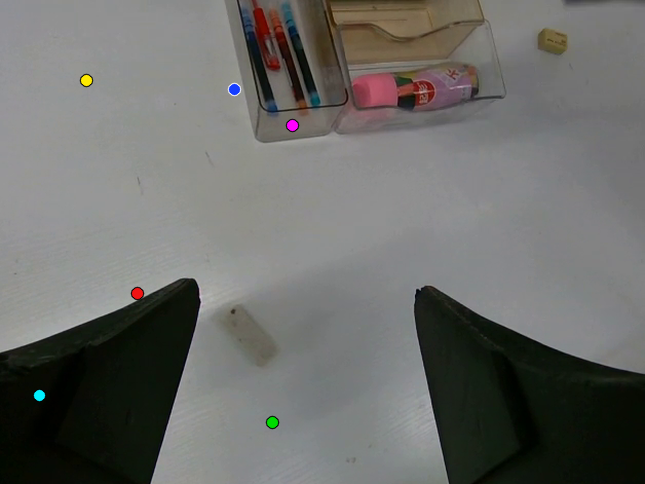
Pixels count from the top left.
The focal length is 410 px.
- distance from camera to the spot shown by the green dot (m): 0.34
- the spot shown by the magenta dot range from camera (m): 0.36
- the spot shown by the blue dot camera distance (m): 0.39
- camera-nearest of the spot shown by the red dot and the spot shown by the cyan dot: spot shown by the cyan dot
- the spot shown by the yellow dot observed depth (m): 0.36
